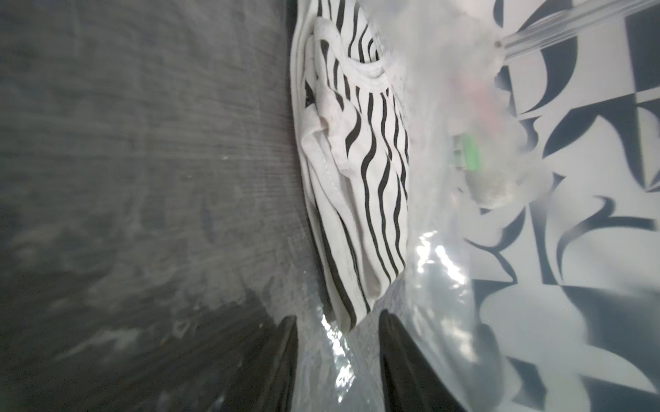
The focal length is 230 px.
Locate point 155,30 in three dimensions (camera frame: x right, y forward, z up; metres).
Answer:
(-0.054, 0.070, 0.049)

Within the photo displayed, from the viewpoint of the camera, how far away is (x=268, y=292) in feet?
0.30

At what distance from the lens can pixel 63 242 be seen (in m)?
0.05

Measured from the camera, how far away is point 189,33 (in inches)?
3.08

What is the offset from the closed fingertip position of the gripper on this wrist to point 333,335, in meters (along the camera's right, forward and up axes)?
(0.001, 0.028, -0.017)

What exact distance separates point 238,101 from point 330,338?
11.4cm

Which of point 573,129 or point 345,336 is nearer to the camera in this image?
point 345,336

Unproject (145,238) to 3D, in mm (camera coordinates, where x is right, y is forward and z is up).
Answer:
(-51, 62, -9)

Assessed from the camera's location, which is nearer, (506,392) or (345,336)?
(345,336)

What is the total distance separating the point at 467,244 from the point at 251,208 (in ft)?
1.99

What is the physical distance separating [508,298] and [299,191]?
0.62 meters

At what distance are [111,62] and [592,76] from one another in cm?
69.6

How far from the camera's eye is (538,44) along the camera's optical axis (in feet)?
1.56

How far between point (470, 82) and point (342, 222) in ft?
1.33

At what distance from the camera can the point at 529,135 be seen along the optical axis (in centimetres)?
49.3

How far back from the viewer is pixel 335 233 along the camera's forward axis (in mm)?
121

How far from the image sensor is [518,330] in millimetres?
513

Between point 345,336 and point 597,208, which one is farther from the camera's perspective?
point 597,208

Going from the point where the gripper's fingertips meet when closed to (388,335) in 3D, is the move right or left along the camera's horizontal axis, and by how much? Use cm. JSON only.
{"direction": "right", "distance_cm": 2.1}

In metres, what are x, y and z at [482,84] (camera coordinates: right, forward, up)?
(0.260, 0.398, 0.190)

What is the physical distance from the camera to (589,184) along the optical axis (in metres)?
0.44

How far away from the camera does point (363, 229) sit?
0.466 feet

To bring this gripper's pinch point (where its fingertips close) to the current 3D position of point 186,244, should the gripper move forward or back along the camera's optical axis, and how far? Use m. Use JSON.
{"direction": "back", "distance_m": 0.025}

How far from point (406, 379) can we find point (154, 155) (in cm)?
9.7

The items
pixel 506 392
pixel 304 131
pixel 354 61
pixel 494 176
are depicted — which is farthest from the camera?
pixel 506 392

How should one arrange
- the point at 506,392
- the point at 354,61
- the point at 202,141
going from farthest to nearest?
1. the point at 506,392
2. the point at 354,61
3. the point at 202,141

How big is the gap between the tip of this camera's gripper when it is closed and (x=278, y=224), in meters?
0.05
